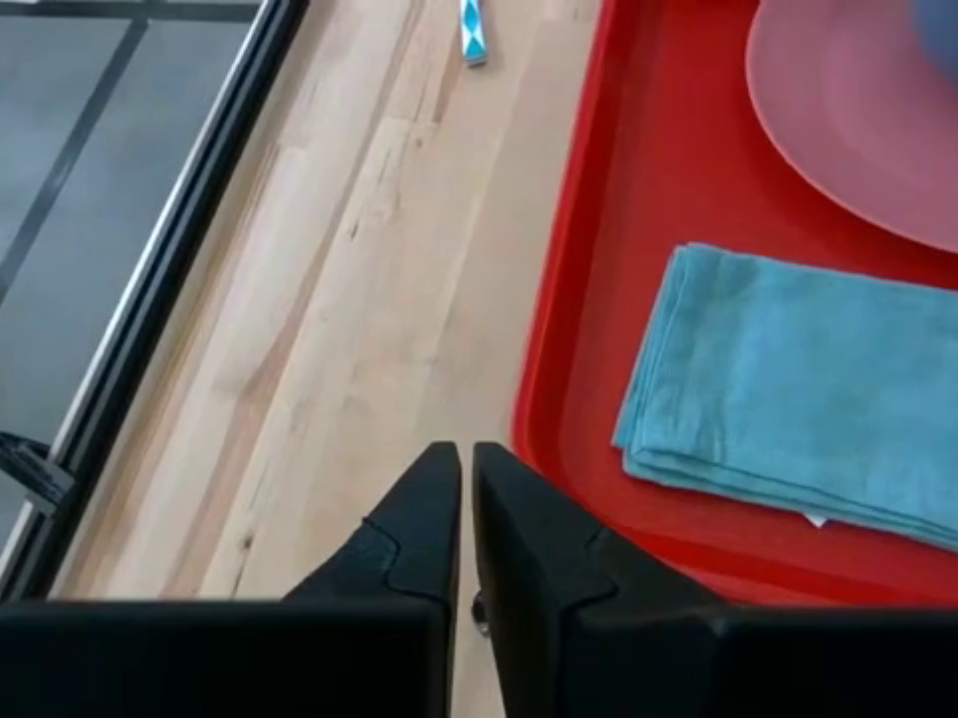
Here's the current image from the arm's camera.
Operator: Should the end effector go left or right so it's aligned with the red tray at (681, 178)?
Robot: right
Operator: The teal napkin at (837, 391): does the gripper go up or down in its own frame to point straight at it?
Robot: down
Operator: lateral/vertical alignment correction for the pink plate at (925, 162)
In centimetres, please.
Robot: right by 25.1 / up by 4.1
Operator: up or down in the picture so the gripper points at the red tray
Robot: up
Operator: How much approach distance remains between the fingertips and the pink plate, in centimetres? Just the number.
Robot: 24.9
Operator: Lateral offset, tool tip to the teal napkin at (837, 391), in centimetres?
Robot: right by 18.5
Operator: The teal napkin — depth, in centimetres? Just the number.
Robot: 29.6
